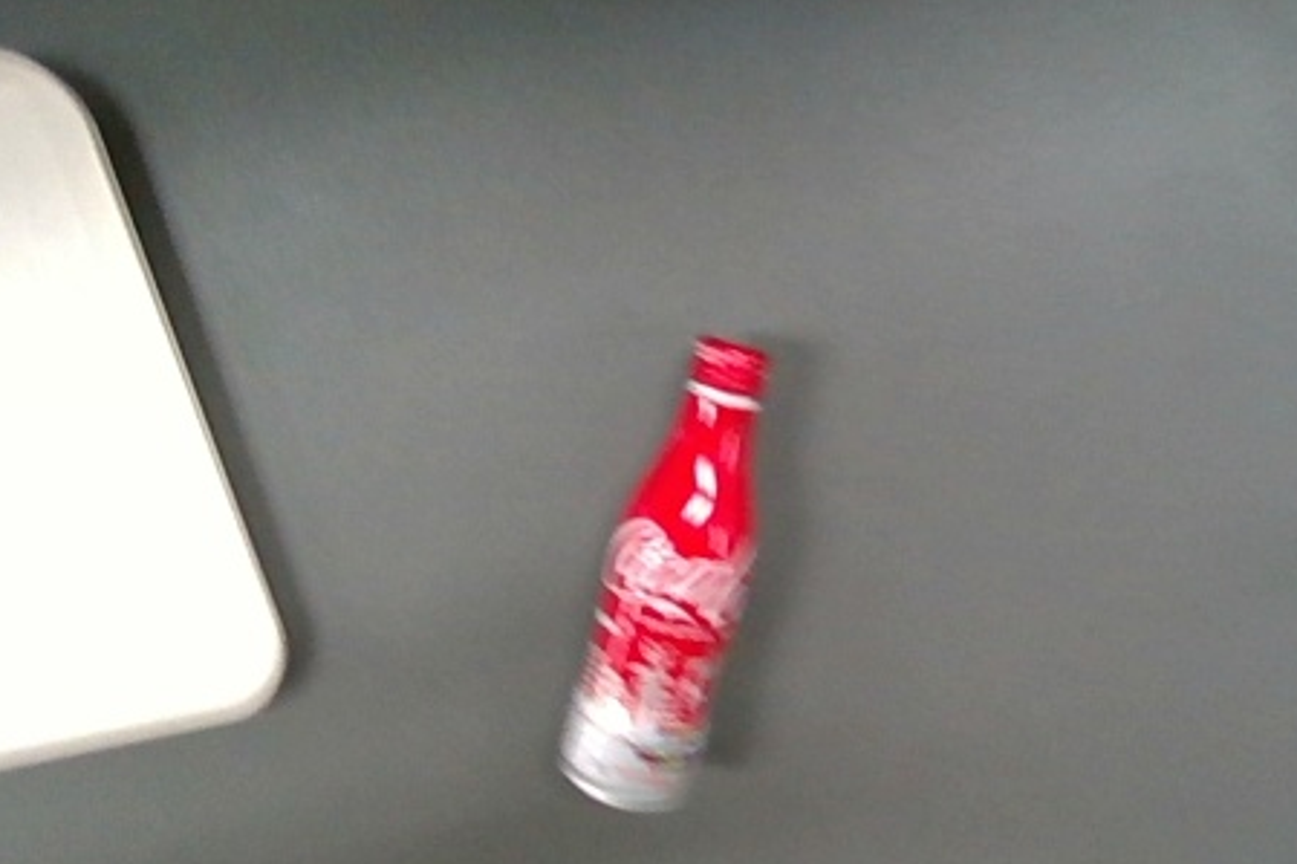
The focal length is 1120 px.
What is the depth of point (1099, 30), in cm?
40.5
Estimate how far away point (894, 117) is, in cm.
41.4
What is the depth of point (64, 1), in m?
0.407
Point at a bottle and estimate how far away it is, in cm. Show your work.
Pixel: (677, 564)
Edge pixels: (618, 807), (734, 341)
Size in the image = √((734 - 618)² + (807 - 341)²) = 480 px
Real size ≈ 18.6 cm
Distance = focal length × real size / size in the image = 1120 × 18.6 / 480 = 43.4 cm
